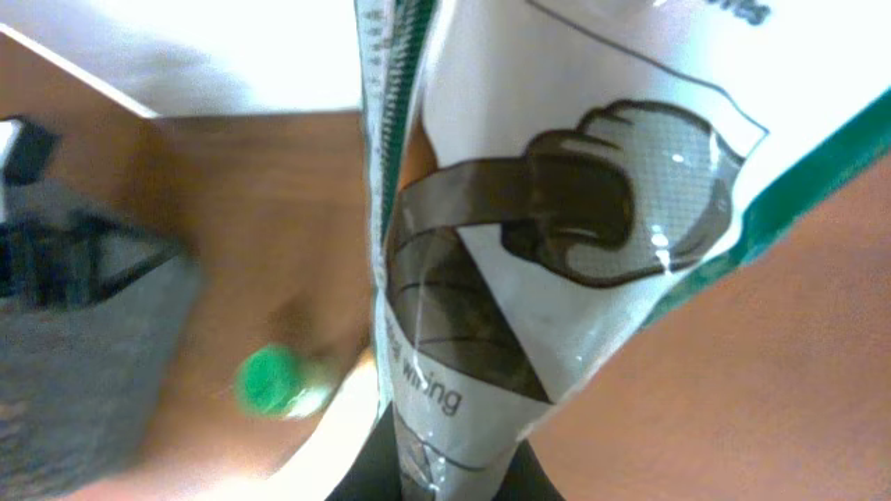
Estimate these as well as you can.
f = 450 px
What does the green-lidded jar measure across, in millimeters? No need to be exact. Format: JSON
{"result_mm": 68}
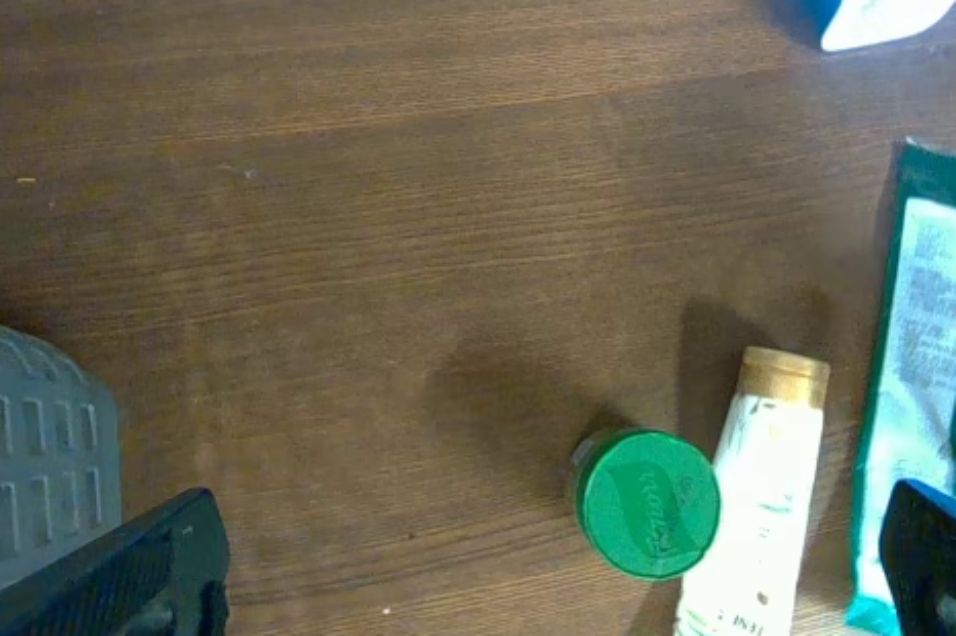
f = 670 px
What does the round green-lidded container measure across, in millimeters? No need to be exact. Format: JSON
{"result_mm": 68}
